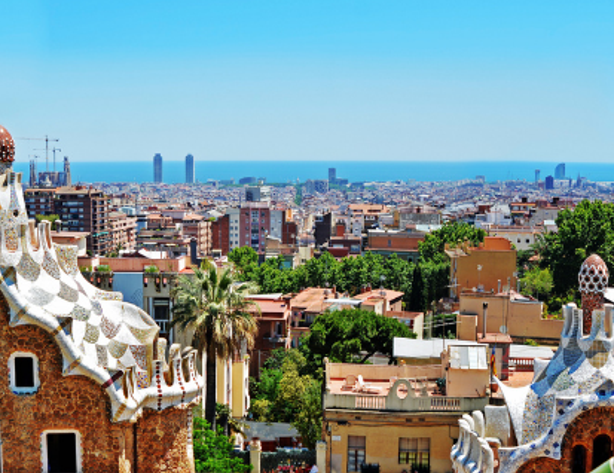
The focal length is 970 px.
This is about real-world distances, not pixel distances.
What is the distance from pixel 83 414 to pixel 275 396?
23.9 metres

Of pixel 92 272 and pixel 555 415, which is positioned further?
pixel 92 272

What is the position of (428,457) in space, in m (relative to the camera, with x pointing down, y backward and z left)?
(5.64, -24.70, -3.11)

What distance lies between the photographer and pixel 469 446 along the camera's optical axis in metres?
18.4

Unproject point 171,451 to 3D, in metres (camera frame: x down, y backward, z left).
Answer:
(3.89, -17.61, 2.45)

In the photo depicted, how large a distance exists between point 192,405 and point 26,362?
3444 millimetres

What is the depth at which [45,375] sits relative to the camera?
15925mm

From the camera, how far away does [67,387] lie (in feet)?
52.6

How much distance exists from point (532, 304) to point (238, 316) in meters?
18.3

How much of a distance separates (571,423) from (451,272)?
173 ft

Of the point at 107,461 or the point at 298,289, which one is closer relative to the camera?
the point at 107,461

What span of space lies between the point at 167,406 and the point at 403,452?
9.20 m

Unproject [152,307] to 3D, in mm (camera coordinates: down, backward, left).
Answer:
(2838, -39177, 6200)

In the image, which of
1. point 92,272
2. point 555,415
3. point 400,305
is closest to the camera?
point 555,415

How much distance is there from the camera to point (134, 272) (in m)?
39.1

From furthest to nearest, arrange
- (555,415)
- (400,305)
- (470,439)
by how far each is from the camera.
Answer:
(400,305) → (470,439) → (555,415)

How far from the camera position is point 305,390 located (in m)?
35.8

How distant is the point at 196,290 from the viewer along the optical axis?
28.4 metres

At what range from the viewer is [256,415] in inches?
1535

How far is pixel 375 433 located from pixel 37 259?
11150 millimetres

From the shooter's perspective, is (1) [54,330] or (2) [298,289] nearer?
(1) [54,330]

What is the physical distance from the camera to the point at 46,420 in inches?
630

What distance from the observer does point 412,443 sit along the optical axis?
24778 mm
